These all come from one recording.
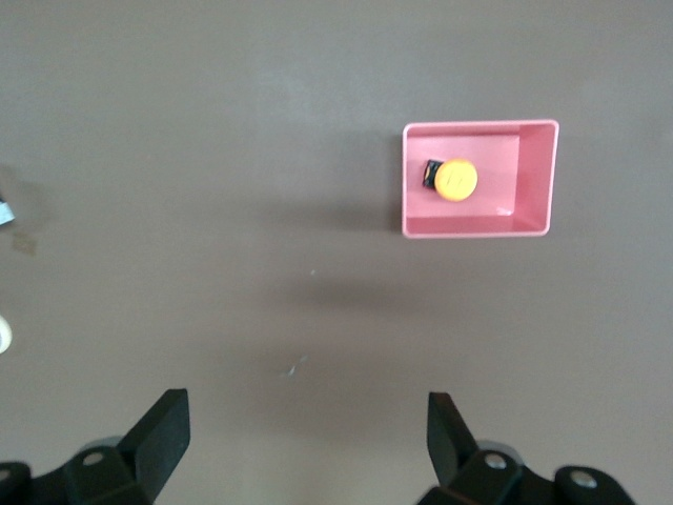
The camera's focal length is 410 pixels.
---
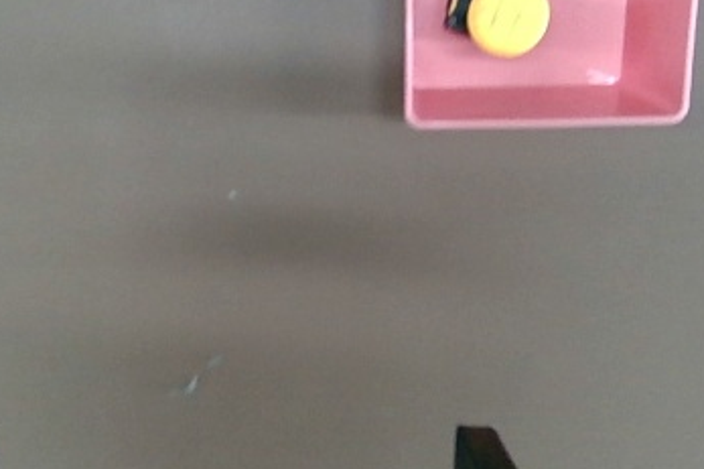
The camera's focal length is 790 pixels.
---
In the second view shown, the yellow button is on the right.
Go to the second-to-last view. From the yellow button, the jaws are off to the left as seen in the photo.
